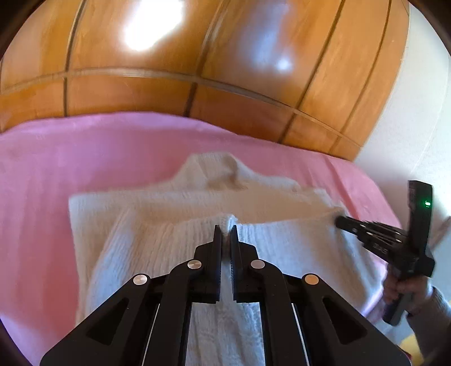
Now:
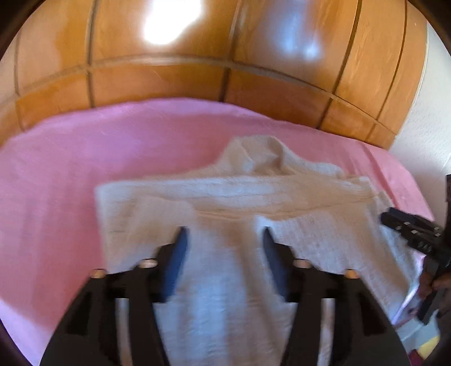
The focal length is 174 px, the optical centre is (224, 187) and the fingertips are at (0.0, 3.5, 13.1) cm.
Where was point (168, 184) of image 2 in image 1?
[130, 196]
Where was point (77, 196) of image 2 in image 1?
[50, 205]
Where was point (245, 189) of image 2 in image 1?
[198, 203]
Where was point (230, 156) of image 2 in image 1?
[187, 172]
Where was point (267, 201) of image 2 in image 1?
[218, 215]
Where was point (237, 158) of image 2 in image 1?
[193, 174]
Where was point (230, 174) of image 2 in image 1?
[185, 189]
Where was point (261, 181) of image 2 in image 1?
[214, 196]
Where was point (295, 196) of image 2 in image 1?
[246, 210]
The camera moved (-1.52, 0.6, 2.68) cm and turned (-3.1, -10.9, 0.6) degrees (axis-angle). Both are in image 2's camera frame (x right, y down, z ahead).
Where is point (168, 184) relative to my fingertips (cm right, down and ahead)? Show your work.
In image 1: (130, 196)
Lens distortion: too large to triangulate
Depth ≈ 19.1 cm
Right of the camera ≈ -6.4 cm
Down from the camera ≈ -0.4 cm
Offset = (right, down, depth) − fingertips = (-6.4, -0.4, 19.1) − (0.0, 3.5, 13.1) = (-6.4, -3.9, 6.0) cm
Is that point where the fingertips would close? no
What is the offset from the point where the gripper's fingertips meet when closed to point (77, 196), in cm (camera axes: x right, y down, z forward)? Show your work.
In image 1: (50, 205)
Lens distortion: too large to triangulate
Depth ≈ 18.9 cm
Right of the camera ≈ -21.6 cm
Down from the camera ≈ 1.3 cm
Offset = (right, down, depth) − fingertips = (-21.6, 1.3, 18.9) − (0.0, 3.5, 13.1) = (-21.6, -2.2, 5.8) cm
Is that point where the fingertips would close? no
